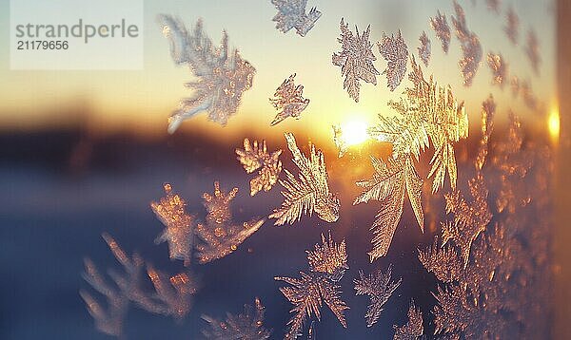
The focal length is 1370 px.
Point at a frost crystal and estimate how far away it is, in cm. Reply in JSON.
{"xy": [408, 144], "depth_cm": 21.4}
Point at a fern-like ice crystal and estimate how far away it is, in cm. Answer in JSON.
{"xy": [207, 72], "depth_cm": 19.9}
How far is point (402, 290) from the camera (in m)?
0.214
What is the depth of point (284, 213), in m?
0.204
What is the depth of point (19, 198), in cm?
19.5
